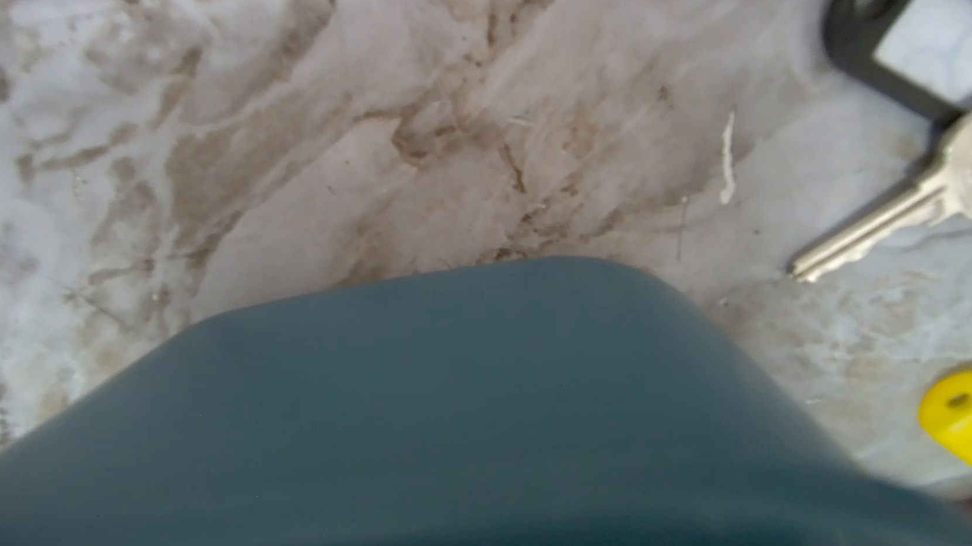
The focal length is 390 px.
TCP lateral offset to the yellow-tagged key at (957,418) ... right: 11.6 cm
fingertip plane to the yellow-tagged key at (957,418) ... 0.6 cm
